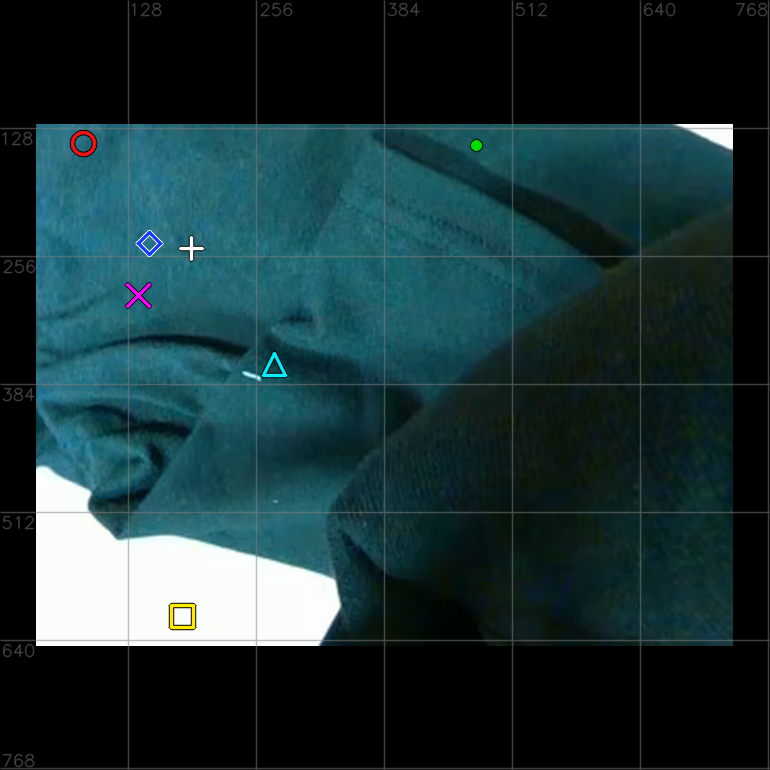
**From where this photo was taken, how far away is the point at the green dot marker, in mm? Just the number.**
182

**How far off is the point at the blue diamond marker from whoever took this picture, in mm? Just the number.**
202

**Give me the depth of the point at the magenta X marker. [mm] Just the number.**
206

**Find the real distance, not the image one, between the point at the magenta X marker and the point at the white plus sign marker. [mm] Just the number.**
22

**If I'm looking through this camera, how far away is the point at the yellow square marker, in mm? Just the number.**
245

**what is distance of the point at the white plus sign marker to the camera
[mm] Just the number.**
201

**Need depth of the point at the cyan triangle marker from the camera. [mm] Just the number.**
206

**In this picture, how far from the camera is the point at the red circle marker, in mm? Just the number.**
196

